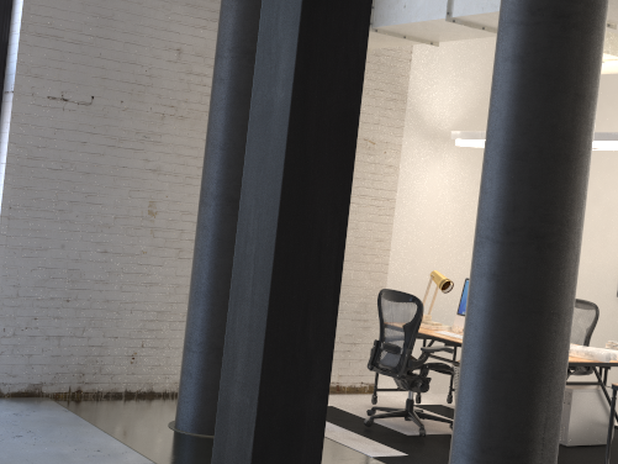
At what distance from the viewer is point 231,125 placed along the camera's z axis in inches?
305

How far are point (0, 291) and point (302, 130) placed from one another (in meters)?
6.71

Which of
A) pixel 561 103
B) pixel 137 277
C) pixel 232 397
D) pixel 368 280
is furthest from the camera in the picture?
pixel 368 280

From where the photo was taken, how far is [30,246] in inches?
332

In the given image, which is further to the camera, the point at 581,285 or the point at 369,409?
the point at 581,285

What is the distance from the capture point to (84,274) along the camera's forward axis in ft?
28.4

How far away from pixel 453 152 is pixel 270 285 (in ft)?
28.3

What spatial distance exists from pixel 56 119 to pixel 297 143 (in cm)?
670

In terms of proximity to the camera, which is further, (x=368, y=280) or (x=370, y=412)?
(x=368, y=280)

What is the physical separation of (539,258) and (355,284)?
4973 millimetres

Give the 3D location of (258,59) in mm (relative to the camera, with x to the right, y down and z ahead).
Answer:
(-100, -341, 2174)

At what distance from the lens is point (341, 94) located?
211cm

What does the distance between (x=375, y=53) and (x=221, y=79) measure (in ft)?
8.32

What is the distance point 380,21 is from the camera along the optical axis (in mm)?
7708

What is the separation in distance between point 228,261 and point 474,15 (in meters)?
2.42

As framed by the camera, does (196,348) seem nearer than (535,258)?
No

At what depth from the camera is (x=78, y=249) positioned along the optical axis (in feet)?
28.3

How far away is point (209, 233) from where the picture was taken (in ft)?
25.6

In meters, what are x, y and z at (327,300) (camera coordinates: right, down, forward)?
(0.04, 0.13, 2.13)

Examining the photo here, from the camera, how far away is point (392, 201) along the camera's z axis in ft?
33.4

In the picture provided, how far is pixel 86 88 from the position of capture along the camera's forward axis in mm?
8565

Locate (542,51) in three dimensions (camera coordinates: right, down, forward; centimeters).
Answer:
(110, -85, 511)

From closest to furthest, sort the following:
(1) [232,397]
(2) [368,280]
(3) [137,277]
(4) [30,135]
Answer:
(1) [232,397]
(4) [30,135]
(3) [137,277]
(2) [368,280]
